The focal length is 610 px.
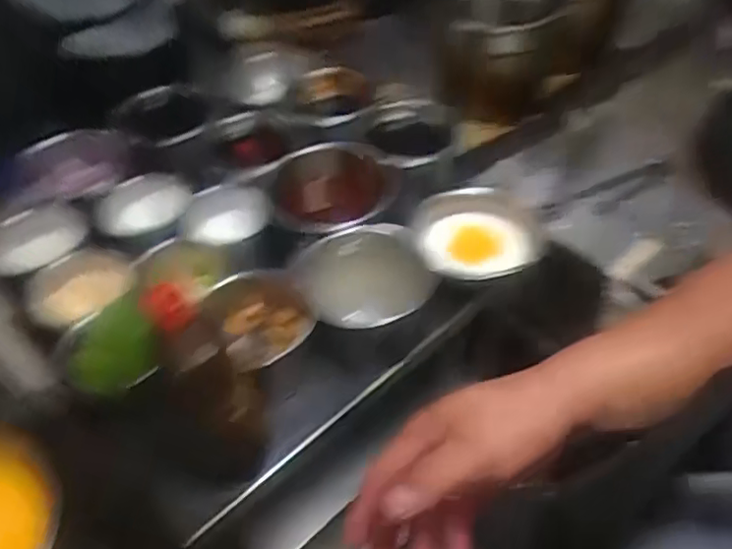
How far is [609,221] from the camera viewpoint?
97.0 cm

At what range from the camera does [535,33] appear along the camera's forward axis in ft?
3.192

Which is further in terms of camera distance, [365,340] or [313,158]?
[313,158]

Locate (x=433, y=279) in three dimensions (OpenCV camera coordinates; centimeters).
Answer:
(8.4, 0.7, 76.2)

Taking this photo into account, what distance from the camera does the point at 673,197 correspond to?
0.994 metres

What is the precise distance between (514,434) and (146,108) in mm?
905

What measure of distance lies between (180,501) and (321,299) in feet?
0.919

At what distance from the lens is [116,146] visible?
95.1 centimetres

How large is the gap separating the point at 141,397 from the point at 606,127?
883mm

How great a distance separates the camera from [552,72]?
1.193 metres

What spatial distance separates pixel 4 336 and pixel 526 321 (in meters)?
1.129

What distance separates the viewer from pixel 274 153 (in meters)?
0.943

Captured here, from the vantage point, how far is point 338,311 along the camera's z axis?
699mm

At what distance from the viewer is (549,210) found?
0.916 m

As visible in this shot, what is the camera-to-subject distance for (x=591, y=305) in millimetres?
874

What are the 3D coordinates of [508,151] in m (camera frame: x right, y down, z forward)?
(0.247, -0.214, 1.063)

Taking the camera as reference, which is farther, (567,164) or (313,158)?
(567,164)

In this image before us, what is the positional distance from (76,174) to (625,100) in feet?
3.098

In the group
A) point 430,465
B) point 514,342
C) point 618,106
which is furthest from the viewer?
point 618,106

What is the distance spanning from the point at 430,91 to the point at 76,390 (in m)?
1.097

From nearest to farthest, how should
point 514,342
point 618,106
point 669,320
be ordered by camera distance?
point 669,320
point 514,342
point 618,106

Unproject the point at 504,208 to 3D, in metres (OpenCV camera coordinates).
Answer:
(0.200, -0.096, 0.885)
